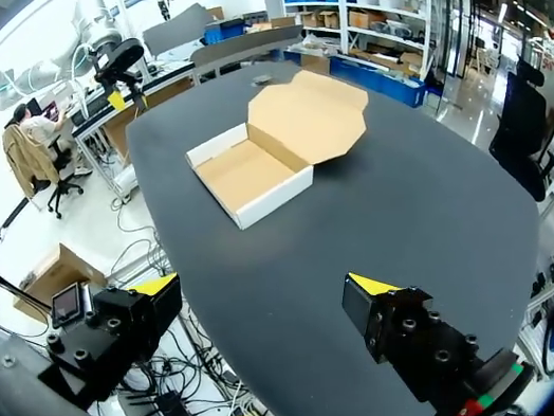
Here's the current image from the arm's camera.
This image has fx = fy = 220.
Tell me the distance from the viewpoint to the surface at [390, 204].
Approximately 32 cm.

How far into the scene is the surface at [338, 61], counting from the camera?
Roughly 220 cm.

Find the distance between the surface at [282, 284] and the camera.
Maybe 27 cm.

